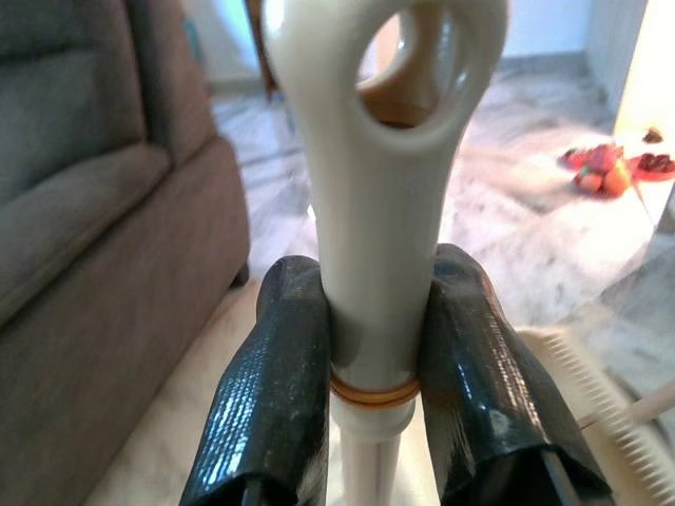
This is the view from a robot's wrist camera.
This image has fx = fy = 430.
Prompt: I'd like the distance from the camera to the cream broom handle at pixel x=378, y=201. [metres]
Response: 0.064

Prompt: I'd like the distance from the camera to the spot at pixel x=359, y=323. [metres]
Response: 0.079

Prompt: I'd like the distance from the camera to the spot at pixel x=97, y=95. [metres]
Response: 0.795

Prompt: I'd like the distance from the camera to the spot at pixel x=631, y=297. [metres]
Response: 1.016

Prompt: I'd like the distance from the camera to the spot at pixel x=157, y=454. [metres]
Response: 0.876

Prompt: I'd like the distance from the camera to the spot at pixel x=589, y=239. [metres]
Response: 1.204

